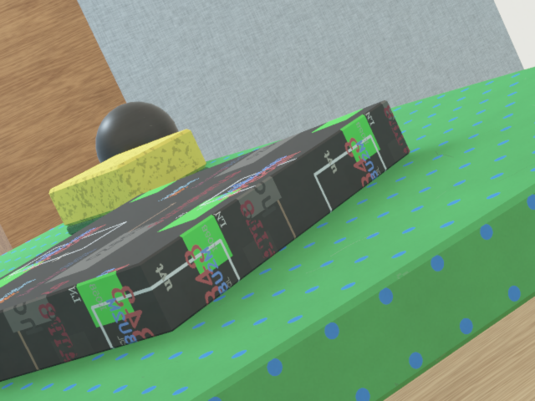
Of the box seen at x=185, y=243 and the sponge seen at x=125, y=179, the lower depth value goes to the box.
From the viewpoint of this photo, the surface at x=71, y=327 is 48.8 centimetres away.
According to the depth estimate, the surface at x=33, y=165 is 211.4 centimetres from the camera.
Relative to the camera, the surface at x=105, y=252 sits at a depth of 52.8 centimetres.
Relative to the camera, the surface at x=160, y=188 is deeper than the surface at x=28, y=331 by 17.7 centimetres.
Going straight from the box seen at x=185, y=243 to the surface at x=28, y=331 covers 6.9 centimetres.
